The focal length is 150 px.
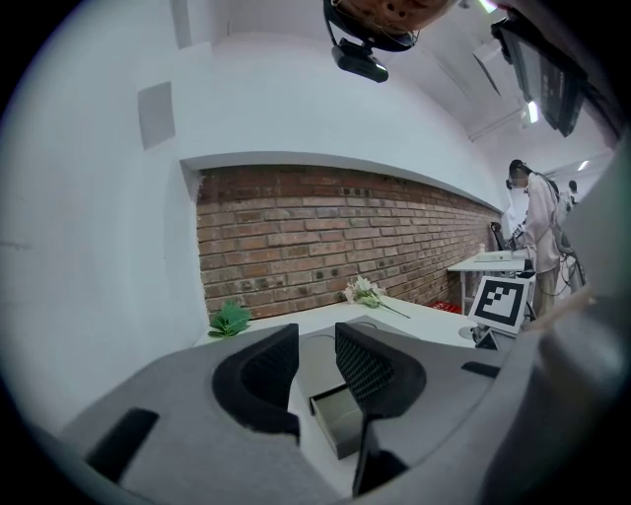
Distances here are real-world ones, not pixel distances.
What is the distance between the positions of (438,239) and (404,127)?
2.875 feet

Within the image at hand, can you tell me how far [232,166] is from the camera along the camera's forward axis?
0.586 m

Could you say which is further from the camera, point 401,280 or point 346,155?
point 401,280

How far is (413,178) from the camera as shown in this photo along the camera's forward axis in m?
0.830

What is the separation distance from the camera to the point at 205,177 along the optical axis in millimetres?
547

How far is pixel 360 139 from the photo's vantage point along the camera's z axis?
2.060 ft

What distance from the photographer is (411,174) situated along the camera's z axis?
0.774 metres

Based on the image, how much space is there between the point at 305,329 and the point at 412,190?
1130mm

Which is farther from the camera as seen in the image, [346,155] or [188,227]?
[346,155]

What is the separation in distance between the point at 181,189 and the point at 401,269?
45.61 inches

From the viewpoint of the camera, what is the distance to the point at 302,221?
0.670 metres

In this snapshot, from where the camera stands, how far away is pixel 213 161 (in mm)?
469

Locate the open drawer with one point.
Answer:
(339, 419)

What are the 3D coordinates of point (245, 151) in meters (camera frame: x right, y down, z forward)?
(-0.261, -0.375, 0.469)

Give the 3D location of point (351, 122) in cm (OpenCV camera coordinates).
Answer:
(18.9, -66.6, 62.0)

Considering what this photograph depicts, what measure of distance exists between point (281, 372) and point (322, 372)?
7.47 inches

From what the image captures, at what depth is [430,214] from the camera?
0.976m

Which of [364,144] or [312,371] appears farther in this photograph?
[364,144]
